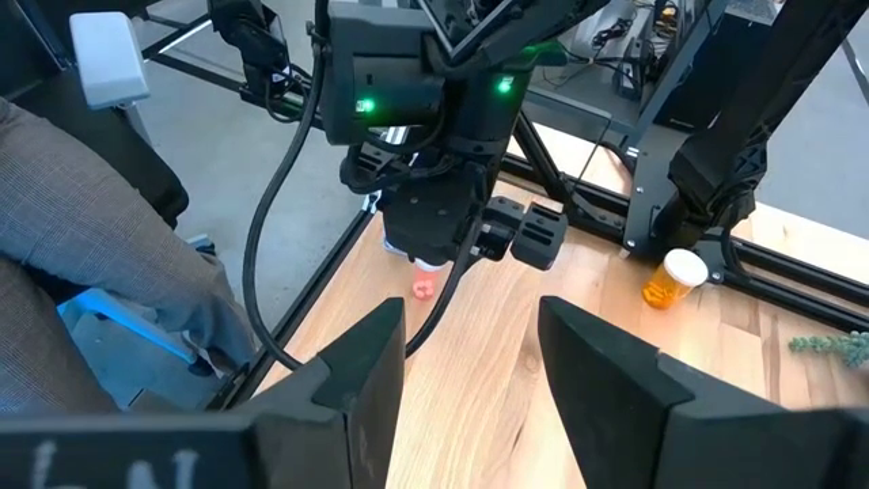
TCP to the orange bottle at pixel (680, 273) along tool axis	33.9 cm
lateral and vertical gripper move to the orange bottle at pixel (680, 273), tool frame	right by 25.8 cm, then down by 14.5 cm
